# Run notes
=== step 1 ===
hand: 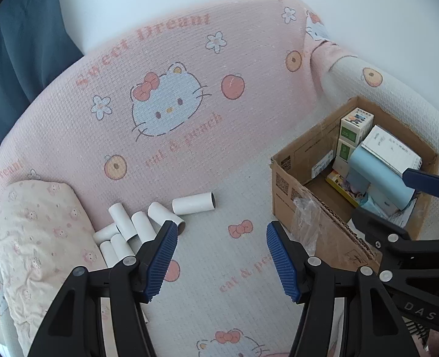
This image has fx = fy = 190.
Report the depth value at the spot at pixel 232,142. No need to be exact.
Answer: 0.49 meters.
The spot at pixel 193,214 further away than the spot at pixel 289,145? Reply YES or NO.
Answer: YES.
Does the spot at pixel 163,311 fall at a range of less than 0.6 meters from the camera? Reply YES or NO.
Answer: YES.
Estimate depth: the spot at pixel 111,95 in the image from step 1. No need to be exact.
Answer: 0.33 meters.
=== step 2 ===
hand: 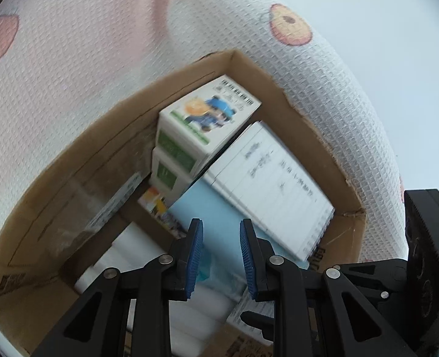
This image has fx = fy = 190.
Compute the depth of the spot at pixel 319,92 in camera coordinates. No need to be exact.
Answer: 0.17 meters.
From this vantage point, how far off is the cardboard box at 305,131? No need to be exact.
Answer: 0.19 meters.
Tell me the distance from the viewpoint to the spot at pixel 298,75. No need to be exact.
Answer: 0.17 meters.
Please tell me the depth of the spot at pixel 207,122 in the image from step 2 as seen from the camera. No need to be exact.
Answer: 0.14 meters.
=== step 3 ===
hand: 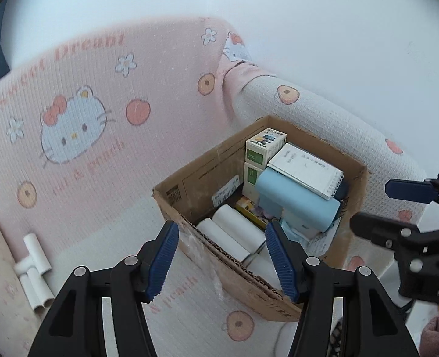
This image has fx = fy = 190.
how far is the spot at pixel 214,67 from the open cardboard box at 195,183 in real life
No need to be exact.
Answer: 0.35 meters.
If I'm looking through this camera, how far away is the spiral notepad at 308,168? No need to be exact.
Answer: 0.31 meters.
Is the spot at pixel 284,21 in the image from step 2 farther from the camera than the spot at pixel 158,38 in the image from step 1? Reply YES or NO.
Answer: NO.
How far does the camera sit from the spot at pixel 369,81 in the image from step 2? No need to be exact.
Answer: 0.20 meters.
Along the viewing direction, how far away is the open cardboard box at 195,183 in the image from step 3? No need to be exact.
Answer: 0.29 meters.
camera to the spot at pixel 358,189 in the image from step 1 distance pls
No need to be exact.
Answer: 0.34 meters.
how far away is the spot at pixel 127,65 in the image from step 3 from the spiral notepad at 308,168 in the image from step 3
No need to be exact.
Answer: 0.44 meters.
